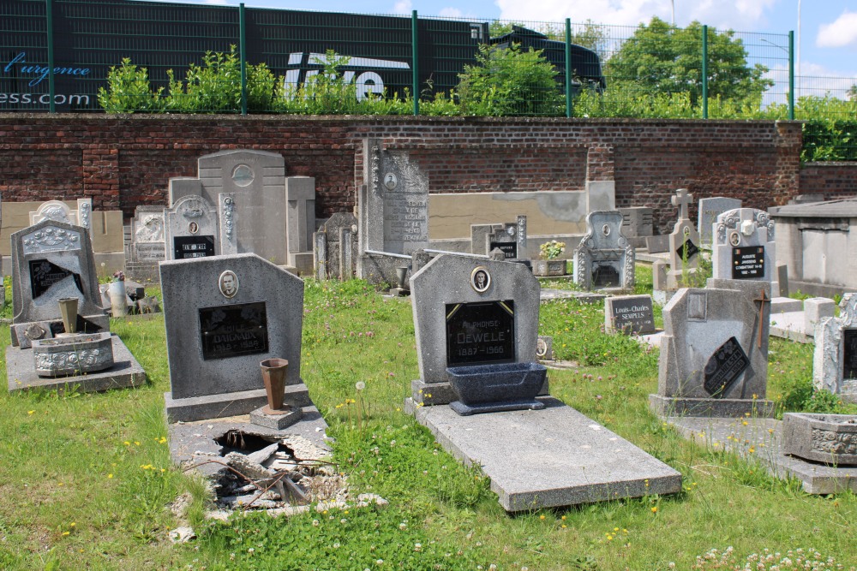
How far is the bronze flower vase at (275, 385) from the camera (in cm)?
548.8
